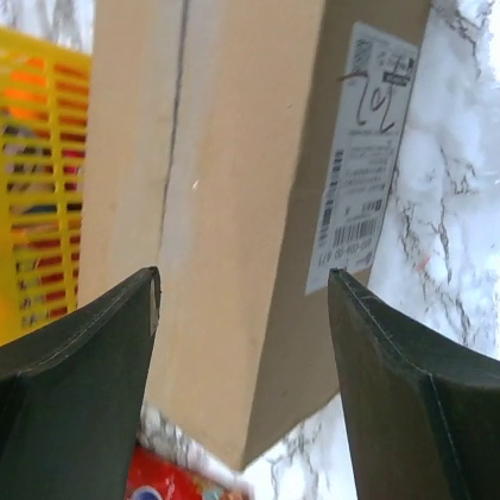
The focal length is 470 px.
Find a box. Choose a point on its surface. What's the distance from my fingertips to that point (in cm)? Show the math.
Where the fingertips would meet: at (242, 279), depth ≈ 14.9 cm
Box: at (304, 21), depth ≈ 18.5 cm
Ahead = object depth - fingertip depth = 18.5 - 14.9 = 3.6 cm
Right of the fingertips ≈ 2.3 cm
Down from the fingertips ≈ -9.8 cm
Straight-line distance = √(ahead² + right² + down²) = √(3.6² + 2.3² + (-9.8)²) = 10.7 cm
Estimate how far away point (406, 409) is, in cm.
6.8
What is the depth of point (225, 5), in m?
0.210
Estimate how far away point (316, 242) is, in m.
0.227
